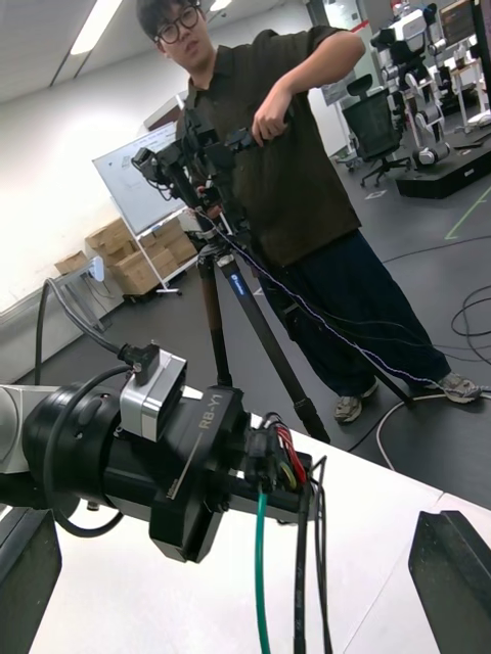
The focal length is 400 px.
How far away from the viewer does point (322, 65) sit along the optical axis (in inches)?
39.62

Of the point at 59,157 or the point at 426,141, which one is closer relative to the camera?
the point at 426,141

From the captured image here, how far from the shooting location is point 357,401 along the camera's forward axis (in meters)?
1.809

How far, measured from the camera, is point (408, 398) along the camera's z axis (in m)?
1.660

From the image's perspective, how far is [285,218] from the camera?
1236mm

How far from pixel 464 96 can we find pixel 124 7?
381.6 centimetres

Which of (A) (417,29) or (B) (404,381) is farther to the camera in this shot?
(A) (417,29)

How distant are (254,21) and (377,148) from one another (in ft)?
9.711

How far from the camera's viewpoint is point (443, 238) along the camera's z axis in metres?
2.850

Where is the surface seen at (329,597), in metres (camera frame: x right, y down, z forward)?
(0.110, 0.328, 0.484)

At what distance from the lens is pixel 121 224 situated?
4958 millimetres

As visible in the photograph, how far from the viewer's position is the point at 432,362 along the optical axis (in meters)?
1.548

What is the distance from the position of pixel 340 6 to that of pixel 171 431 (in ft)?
22.967

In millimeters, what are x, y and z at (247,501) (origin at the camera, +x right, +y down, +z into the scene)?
(5, 113, 261)

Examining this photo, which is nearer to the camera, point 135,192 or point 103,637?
point 103,637

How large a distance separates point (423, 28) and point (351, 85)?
1184 mm

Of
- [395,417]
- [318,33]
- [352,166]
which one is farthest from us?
[352,166]

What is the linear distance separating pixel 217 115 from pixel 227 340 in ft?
6.882

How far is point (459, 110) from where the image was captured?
4.687 meters

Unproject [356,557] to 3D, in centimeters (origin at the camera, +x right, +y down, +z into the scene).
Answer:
(14.9, 29.4, 51.0)

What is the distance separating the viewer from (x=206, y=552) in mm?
265

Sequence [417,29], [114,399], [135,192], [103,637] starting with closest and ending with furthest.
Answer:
[114,399] → [103,637] → [417,29] → [135,192]

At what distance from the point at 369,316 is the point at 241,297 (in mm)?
587
